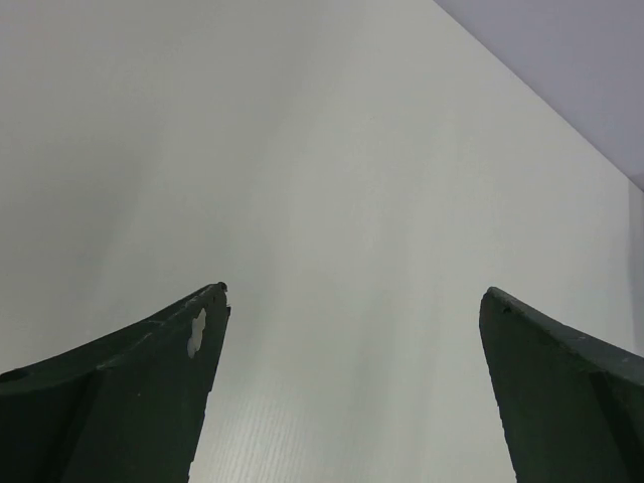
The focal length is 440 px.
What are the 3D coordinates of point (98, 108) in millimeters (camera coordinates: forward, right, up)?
(303, -152, 91)

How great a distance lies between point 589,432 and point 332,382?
0.283 meters

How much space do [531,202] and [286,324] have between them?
0.378m

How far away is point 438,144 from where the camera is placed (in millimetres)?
473

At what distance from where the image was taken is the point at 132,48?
32.5 cm

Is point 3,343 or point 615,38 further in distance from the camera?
point 615,38

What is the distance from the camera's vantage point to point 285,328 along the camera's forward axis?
336 mm

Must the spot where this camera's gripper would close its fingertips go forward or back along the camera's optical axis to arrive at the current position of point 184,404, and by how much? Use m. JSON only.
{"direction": "back", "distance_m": 0.033}

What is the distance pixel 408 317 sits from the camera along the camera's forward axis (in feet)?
1.303

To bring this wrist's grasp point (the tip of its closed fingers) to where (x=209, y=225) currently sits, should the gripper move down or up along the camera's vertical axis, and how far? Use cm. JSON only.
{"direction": "up", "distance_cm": 3.1}

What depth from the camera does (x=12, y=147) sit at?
274 millimetres

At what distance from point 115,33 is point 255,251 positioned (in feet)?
0.612

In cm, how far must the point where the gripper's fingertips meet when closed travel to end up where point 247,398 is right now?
19.5

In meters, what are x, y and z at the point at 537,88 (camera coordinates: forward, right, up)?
(0.605, 0.312, 0.222)

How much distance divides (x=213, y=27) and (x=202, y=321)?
0.313m

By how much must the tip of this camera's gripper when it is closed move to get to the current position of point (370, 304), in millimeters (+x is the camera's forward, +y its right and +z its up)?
(231, 34, -36)

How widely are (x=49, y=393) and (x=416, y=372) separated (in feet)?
1.175

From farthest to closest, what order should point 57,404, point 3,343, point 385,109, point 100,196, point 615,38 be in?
point 615,38
point 385,109
point 100,196
point 3,343
point 57,404

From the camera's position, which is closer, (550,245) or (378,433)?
(378,433)

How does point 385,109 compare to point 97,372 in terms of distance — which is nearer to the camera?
point 97,372

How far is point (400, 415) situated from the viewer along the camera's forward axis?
1.216 feet

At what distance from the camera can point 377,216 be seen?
407mm

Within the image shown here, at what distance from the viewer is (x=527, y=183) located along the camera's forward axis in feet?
1.795

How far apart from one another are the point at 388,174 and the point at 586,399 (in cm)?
36.2

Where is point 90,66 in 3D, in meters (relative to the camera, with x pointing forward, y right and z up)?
(0.307, -0.159, 0.120)

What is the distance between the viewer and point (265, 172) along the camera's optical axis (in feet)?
1.173

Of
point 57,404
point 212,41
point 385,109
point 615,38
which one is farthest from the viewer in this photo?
point 615,38
